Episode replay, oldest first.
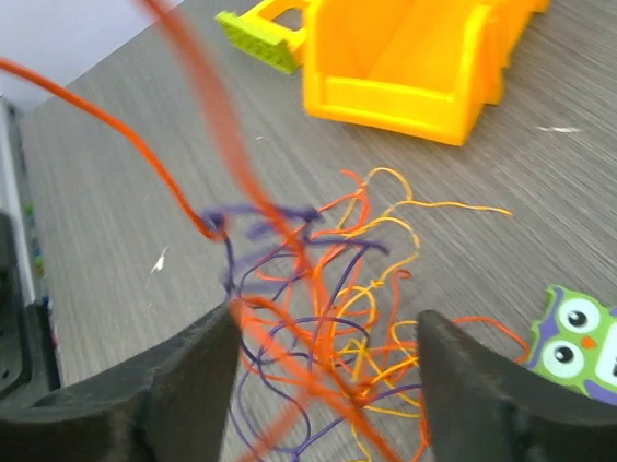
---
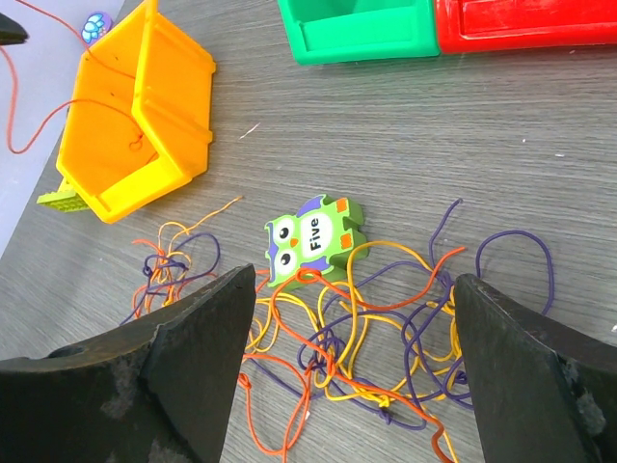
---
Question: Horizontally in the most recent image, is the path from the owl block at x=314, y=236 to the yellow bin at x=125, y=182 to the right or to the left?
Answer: left

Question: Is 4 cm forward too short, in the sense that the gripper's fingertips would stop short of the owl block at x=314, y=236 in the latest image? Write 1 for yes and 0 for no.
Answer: 1

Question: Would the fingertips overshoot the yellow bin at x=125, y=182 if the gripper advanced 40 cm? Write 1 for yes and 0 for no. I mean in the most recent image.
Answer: 1

